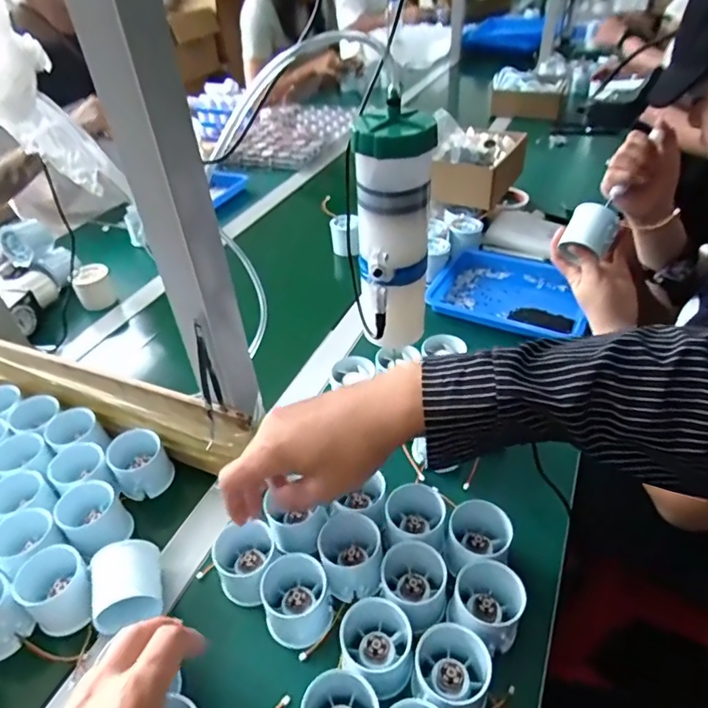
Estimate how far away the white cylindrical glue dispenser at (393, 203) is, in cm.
39.8
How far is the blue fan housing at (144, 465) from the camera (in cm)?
53.7
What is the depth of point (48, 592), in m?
0.417
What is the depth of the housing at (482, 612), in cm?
40.8
